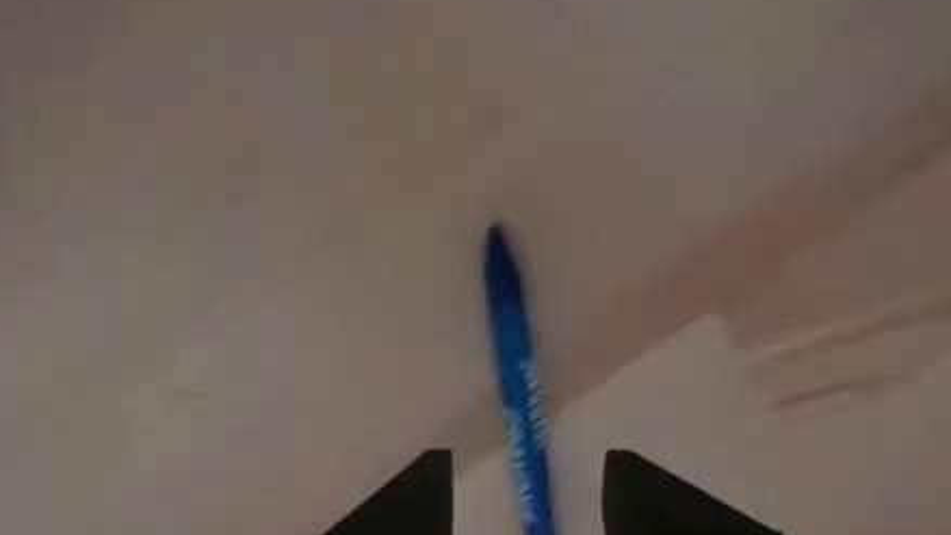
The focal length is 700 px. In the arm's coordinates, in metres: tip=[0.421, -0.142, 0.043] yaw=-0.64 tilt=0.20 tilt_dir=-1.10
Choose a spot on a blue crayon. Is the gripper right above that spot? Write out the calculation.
Blue crayon: pixel (516, 397)
Going straight down, the gripper lands at: (483, 366)
Gap right in the image ≈ 0.007 m
Gap up in the image ≈ -0.008 m
Image right, in the arm's axes = (cos(yaw), sin(yaw)) = (cos(-0.64), sin(-0.64)) = (0.802, -0.597)
Image up, in the arm's axes = (-sin(yaw), cos(yaw)) = (0.597, 0.802)
Move = gap right × image right + gap up × image up = 0.007 × (0.802, -0.597) + (-0.008) × (0.597, 0.802) = (0.001, -0.011) m
Goal = tip + move = (0.421, -0.142) + (0.001, -0.011) = (0.422, -0.153) m
Length of the move = √(0.001² + (-0.011)²) = 0.011 m
Lined up (within 0.02 m)? 0.011 < 0.02, so yes
